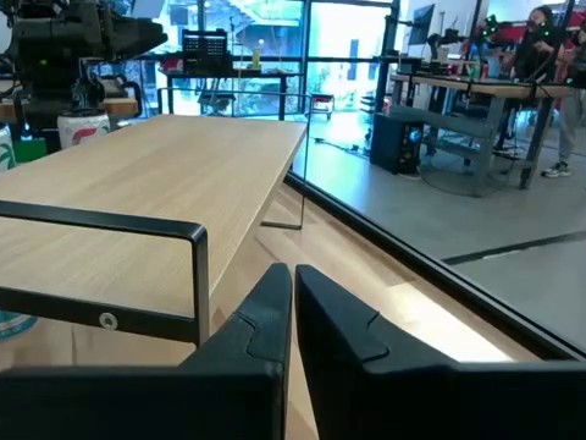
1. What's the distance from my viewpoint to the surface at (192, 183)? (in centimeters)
Approximately 25 centimeters.
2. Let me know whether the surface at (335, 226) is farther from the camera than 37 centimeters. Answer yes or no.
Yes.
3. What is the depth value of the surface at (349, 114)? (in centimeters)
330 centimeters.
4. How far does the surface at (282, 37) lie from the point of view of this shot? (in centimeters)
It's 320 centimeters away.
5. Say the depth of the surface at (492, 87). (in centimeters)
Depth: 218 centimeters.
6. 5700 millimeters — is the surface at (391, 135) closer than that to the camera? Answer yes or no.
Yes.
